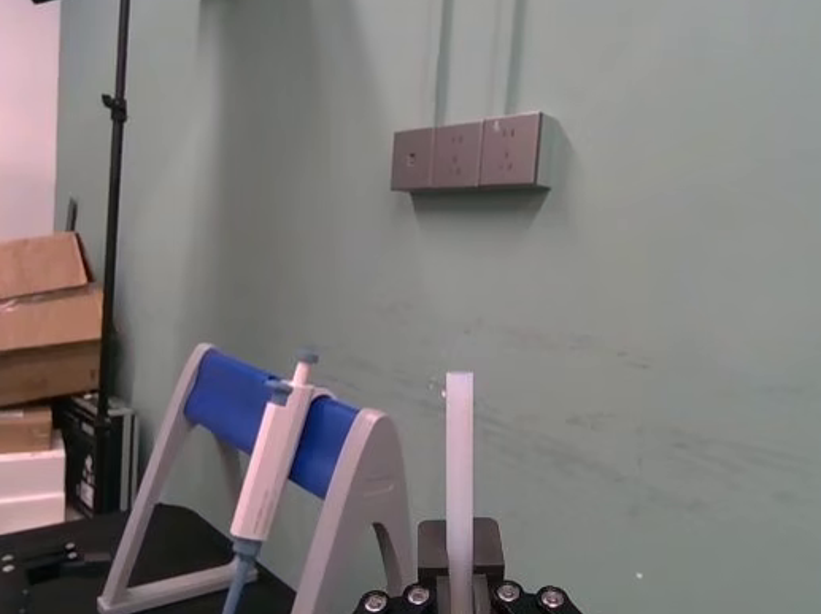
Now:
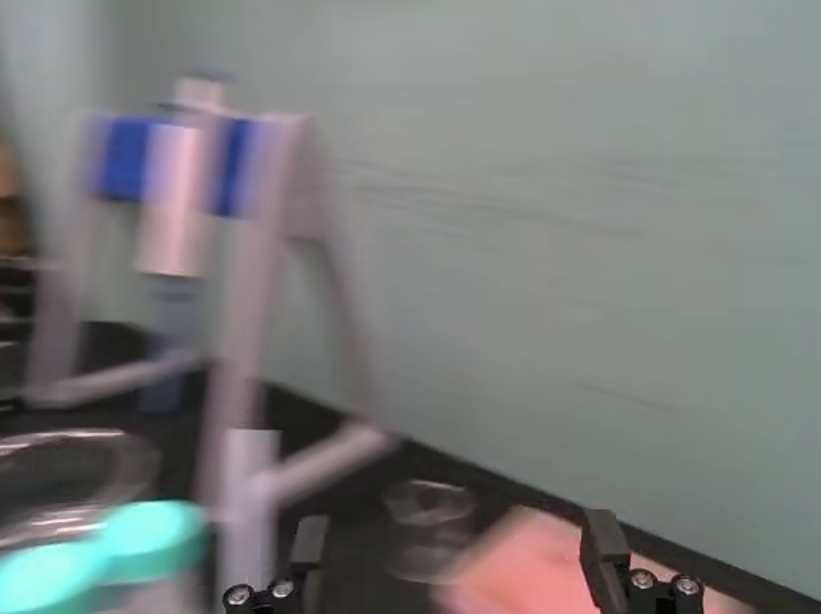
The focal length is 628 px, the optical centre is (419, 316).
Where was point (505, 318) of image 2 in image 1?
[559, 565]
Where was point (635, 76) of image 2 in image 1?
[704, 361]
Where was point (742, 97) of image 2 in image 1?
[810, 403]
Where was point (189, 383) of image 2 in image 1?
[238, 600]
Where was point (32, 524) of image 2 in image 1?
out of view
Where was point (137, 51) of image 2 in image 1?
[247, 241]
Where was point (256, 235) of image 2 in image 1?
[326, 524]
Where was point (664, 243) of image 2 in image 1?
[728, 528]
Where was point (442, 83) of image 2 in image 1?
[517, 328]
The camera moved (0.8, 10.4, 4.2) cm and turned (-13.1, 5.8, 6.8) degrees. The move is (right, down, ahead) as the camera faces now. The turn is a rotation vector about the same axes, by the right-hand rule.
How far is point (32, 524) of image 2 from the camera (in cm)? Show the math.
In image 1: out of view, so can't triangulate
Depth by eye ~ 30.3 cm
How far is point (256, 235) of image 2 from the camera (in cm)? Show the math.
In image 1: (326, 524)
Lens distortion: small
Without the rotation = (326, 524) rotated by (13.1, -5.8, -6.8) degrees = (282, 389)
Parallax in y = 389 - 235 = 154 px
Pixels from centre = 389 - 316 = 73 px
Depth = (focal length * move down - pixels from centre * move ahead) / parallax = (628 * 10.4 - 73 * 4.2) / 154 = (6531.2 - 306.6) / 154 = 6224.6 / 154 = 40.4 cm
